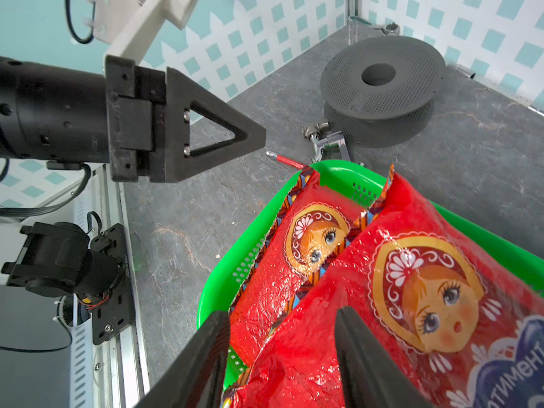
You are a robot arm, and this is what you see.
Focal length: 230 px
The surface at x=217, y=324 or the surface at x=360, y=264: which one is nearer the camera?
surface at x=217, y=324
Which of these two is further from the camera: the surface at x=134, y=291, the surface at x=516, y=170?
surface at x=134, y=291
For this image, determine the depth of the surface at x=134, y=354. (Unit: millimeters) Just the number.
367
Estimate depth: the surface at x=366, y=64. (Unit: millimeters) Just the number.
405
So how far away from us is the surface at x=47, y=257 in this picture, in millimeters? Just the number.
319
